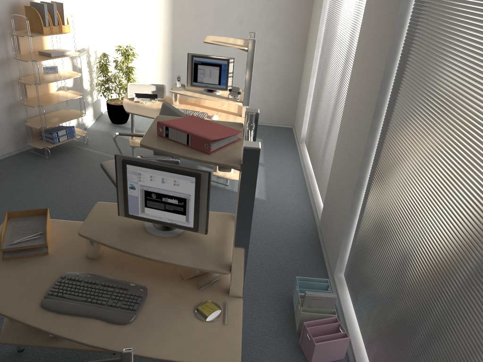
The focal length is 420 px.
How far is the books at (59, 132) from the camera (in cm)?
510.8
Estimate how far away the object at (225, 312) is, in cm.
203.7
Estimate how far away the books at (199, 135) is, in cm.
202.2
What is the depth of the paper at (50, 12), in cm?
458.0
